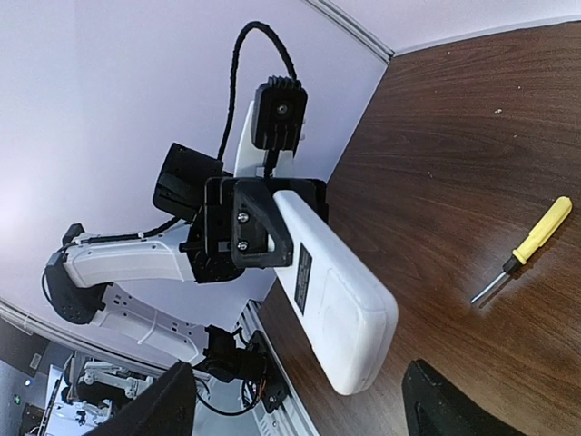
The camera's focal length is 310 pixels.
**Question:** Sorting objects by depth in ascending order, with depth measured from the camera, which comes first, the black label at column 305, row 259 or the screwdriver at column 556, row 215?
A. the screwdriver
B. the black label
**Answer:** B

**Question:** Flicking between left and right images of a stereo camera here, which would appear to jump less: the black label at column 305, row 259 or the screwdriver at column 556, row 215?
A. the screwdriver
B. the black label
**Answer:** A

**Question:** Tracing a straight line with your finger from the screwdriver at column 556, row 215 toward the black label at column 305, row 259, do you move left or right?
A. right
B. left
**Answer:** B

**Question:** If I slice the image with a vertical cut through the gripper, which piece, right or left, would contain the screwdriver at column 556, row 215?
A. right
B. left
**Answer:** A

